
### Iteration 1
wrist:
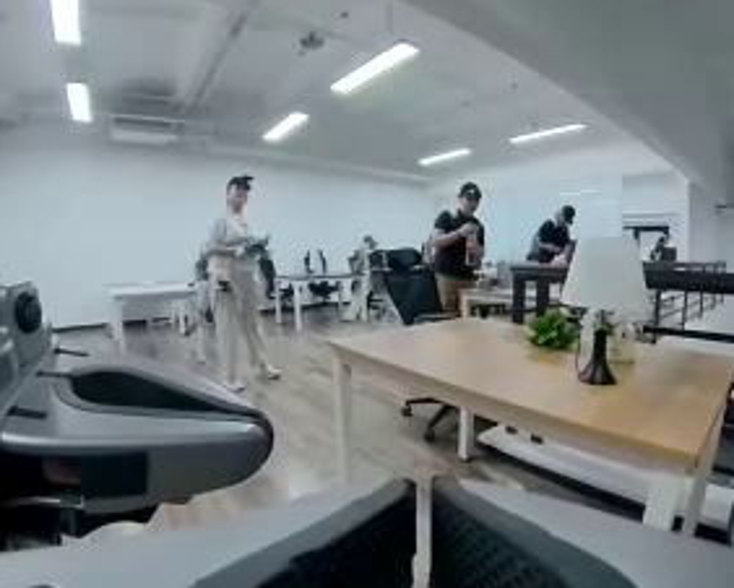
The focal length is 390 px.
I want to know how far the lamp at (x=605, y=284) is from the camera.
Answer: 2.7 feet
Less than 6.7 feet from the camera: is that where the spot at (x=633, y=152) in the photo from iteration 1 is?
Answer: No

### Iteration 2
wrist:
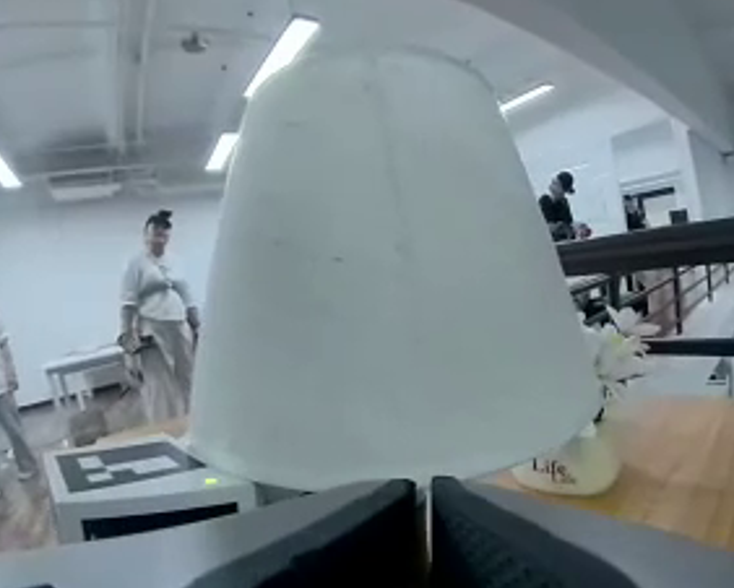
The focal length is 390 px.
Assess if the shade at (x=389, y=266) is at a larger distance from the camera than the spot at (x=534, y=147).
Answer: No
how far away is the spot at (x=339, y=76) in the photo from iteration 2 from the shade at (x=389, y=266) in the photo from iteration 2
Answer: 0.3 feet
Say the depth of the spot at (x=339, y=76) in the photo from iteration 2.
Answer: 0.5 feet
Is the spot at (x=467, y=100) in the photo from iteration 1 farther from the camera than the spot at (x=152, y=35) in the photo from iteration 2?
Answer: Yes
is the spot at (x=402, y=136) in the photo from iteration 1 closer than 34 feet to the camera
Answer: Yes
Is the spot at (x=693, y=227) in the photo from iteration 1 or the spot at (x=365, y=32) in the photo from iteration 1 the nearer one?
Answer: The spot at (x=365, y=32) in the photo from iteration 1
